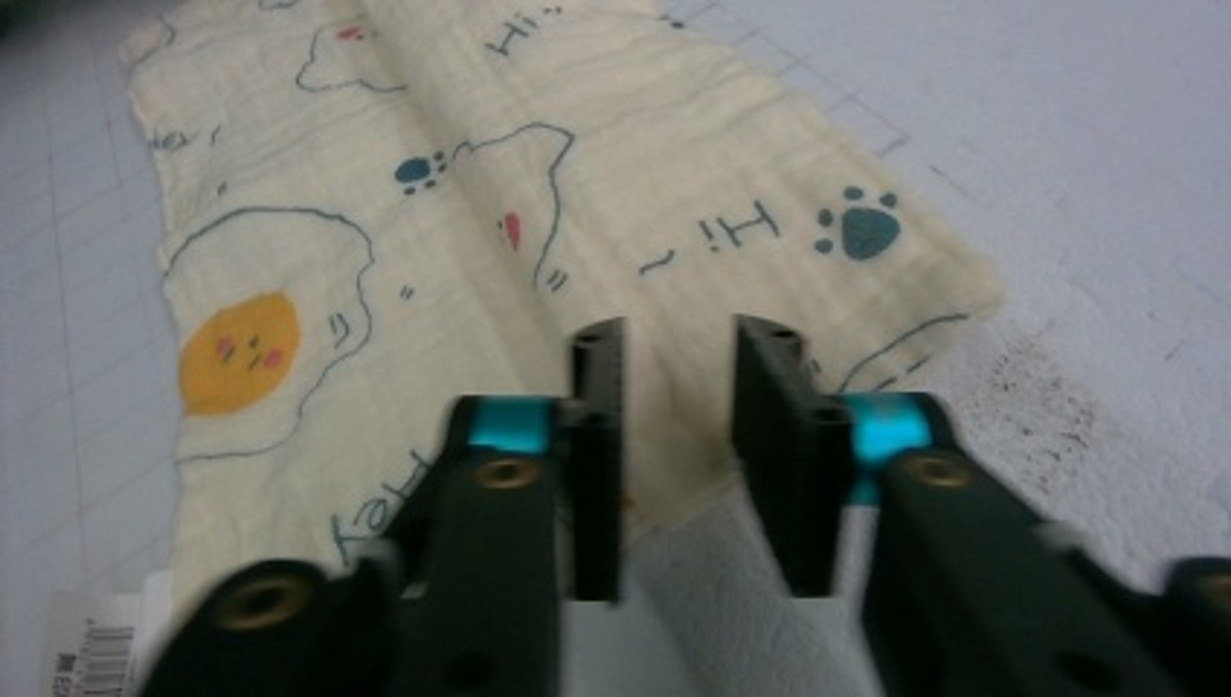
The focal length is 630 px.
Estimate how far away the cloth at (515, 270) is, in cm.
16.5
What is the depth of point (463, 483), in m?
0.067
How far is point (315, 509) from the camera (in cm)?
13.6
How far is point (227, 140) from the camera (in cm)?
21.2
